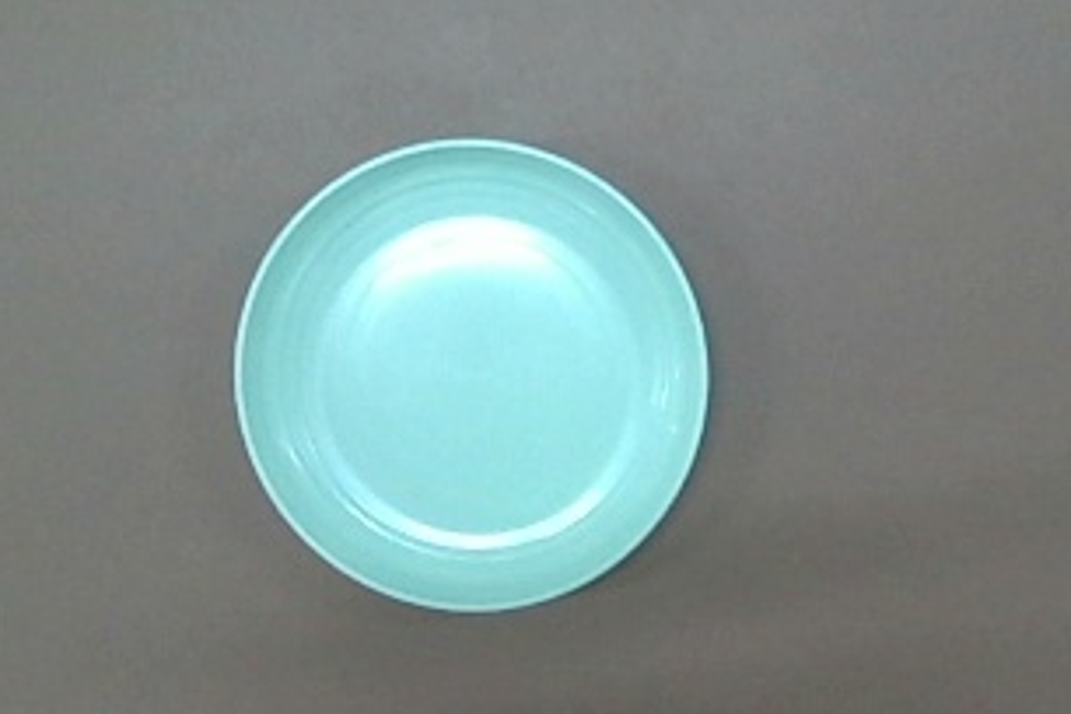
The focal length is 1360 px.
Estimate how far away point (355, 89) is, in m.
0.574
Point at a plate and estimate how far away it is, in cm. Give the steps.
Location: (470, 362)
Edges: (236, 376), (705, 376)
Apparent size = 705 − 236 = 469 px
Physical size ≈ 19.6 cm
Depth = focal length × physical size / apparent size = 1360 × 19.6 / 469 = 56.8 cm
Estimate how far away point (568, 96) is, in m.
0.576
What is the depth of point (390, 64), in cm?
57.3
